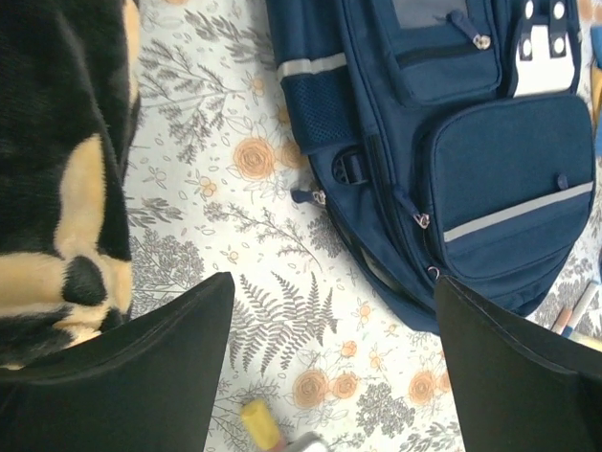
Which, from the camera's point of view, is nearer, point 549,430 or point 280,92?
point 549,430

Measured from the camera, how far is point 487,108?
0.350m

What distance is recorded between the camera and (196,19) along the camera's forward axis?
0.376m

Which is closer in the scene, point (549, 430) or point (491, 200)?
point (549, 430)

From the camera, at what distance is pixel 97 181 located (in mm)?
238

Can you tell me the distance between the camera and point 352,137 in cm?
36.7

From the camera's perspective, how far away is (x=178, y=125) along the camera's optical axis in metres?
0.371

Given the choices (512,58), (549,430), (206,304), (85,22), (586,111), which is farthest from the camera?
(586,111)

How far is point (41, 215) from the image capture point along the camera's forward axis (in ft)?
0.670

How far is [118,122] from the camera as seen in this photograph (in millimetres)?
253

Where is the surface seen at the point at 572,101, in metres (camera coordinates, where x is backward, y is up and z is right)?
(-0.404, 0.131, 0.286)

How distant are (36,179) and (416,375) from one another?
0.425 metres

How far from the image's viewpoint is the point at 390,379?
1.505ft

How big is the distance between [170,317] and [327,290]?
335 millimetres

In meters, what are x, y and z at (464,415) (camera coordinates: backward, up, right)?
(-0.111, -0.054, 0.046)

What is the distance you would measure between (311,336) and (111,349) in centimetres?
35.4

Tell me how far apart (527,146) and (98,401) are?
41.6 centimetres

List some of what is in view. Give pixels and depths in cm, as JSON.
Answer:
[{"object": "black blanket", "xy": [11, 139], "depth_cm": 19.3}]
